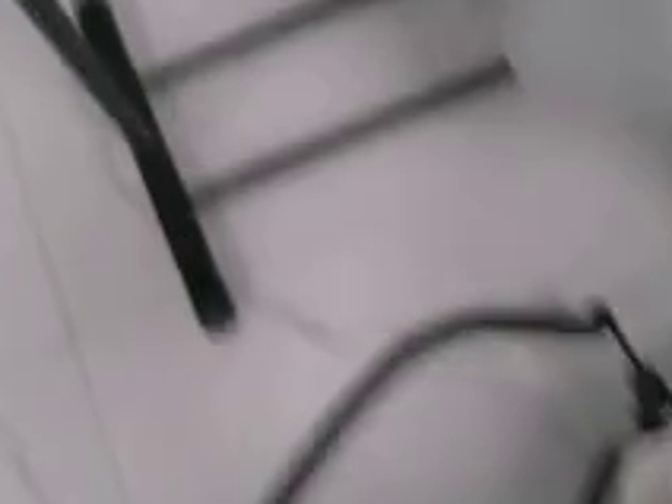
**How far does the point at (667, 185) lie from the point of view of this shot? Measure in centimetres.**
107.4 cm

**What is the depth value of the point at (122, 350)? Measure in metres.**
1.051 m

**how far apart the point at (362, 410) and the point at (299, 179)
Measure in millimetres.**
247 mm

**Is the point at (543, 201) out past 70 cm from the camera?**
yes

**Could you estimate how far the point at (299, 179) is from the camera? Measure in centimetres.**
108.2 cm

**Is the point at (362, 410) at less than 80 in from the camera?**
yes

